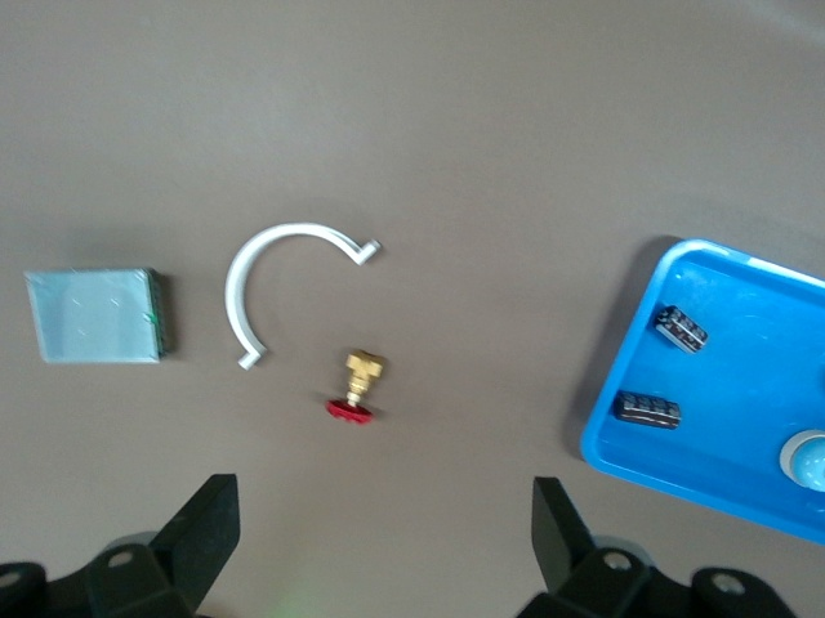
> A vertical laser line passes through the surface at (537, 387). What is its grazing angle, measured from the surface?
90 deg.
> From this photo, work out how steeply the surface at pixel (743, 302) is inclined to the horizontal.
0 deg.
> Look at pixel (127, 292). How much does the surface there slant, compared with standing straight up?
89 deg.
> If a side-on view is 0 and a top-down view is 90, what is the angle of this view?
79 deg.
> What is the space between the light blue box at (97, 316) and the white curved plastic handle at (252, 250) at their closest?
7cm.
